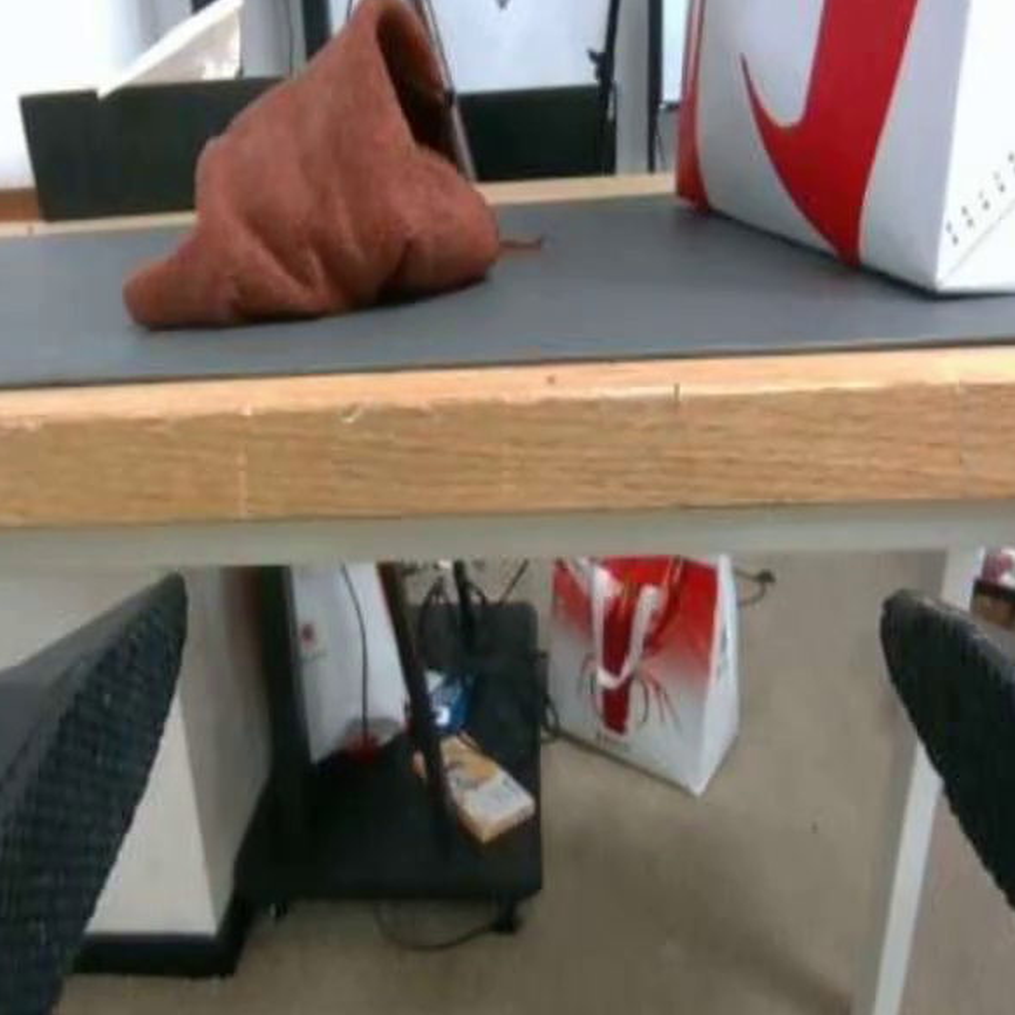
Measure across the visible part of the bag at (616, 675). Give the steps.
Physical size ≈ 32.4 cm
Edge pixels: (548, 675), (736, 675)
Size in the image = 736 − 548 = 188 px
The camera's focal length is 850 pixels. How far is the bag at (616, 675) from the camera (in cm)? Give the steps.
Depth = focal length × physical size ÷ size in the image = 850 × 32.4 ÷ 188 = 146.5 cm
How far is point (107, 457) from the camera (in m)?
0.207
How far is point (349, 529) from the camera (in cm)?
21.7
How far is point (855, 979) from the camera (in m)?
1.083
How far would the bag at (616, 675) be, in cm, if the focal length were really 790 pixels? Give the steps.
Depth = focal length × physical size ÷ size in the image = 790 × 32.4 ÷ 188 = 136.1 cm
